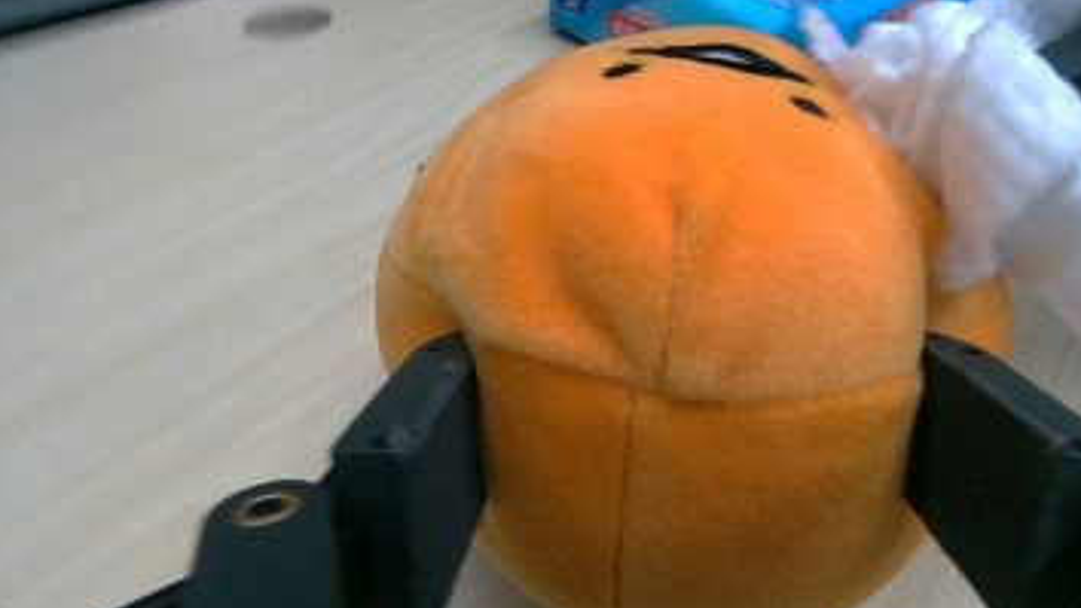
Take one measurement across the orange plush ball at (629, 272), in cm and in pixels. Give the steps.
Actual size ≈ 8.9 cm
Edge pixels: (493, 98), (875, 587)
Size in the image = sqrt((875 - 493)^2 + (587 - 98)^2) = 621 px
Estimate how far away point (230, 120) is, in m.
0.305
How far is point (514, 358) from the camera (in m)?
0.081
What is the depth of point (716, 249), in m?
0.077
